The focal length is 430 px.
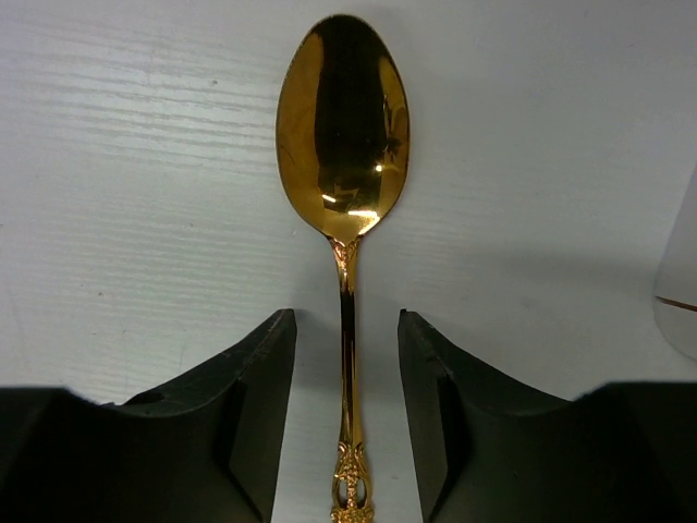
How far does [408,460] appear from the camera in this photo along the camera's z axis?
0.159 metres

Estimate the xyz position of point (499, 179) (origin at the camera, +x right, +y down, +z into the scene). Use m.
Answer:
(0.053, -0.028, 0.148)

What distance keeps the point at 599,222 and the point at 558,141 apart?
3.2cm

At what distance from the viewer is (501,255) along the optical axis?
0.151 m

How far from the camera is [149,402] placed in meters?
0.069

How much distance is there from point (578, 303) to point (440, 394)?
0.099 m

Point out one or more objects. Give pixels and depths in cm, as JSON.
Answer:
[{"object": "gold spoon", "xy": [343, 120], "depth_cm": 13.5}]

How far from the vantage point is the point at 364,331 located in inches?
6.04

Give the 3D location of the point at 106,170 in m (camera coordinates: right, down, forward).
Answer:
(-0.082, -0.031, 0.146)

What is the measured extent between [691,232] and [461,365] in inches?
4.42

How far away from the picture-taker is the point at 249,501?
0.284ft

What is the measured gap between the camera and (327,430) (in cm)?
15.7

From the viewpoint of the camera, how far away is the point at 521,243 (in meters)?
0.151

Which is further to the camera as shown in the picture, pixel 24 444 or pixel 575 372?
pixel 575 372

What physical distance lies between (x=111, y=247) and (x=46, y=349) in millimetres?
45

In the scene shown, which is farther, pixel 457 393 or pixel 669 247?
pixel 669 247

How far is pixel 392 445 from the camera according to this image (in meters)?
0.159

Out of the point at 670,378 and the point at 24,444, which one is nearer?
the point at 24,444
